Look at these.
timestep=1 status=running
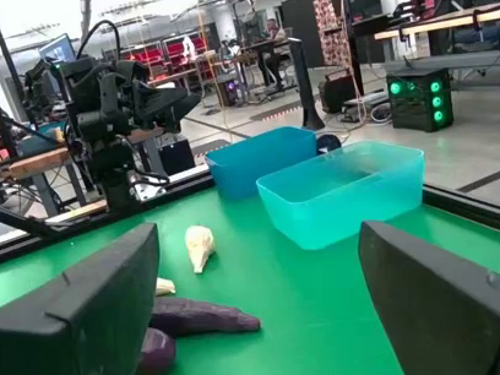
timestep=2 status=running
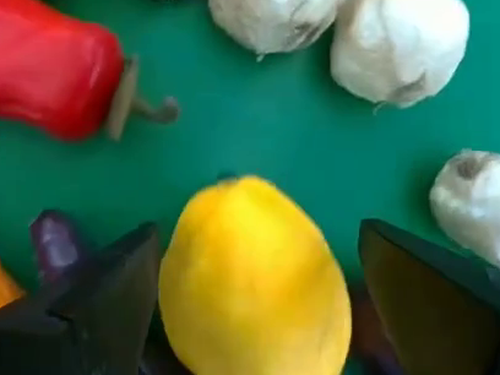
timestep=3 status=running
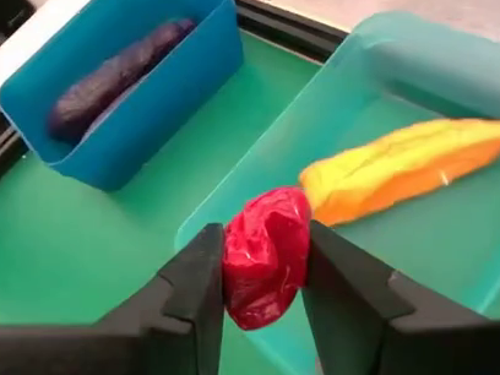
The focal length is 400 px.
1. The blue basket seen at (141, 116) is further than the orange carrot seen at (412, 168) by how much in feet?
About 0.2 feet.
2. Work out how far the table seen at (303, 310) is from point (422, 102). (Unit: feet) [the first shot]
It's about 11.0 feet.
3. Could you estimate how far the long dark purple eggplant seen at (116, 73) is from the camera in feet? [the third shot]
Estimated at 1.1 feet.
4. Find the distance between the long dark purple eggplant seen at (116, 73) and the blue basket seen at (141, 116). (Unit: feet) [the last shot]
Approximately 0.2 feet.
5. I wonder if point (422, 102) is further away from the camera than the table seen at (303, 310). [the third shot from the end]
Yes.
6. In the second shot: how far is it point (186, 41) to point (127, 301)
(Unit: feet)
Best guess: 0.3 feet.
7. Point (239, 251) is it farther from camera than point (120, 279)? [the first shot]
Yes.
